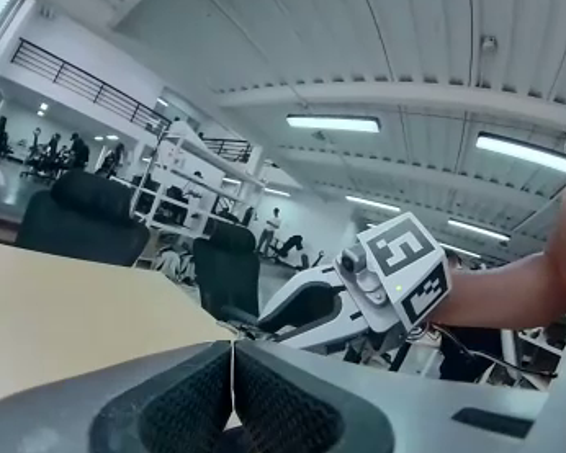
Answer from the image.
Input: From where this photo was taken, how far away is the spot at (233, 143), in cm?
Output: Its depth is about 465.0 centimetres.
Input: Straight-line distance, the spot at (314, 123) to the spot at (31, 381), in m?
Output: Somewhere around 3.253 metres.
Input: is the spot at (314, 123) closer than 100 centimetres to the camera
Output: No.
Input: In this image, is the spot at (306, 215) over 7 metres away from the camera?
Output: No.
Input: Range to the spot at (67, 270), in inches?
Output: Approximately 20.1 inches.
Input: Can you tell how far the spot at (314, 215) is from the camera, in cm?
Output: The camera is 484.9 centimetres from the spot at (314, 215).
